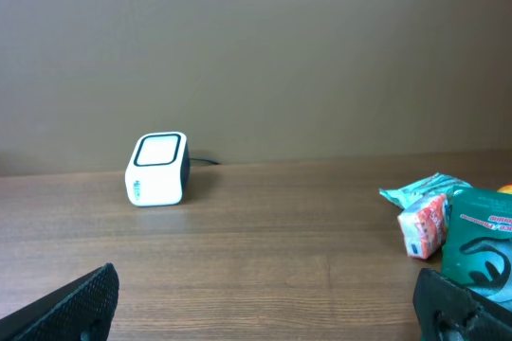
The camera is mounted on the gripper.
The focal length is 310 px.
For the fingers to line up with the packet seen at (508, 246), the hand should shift 243 millimeters right.
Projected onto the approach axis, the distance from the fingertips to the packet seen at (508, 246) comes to 177 millimeters.
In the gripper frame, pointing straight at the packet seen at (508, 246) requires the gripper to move down.
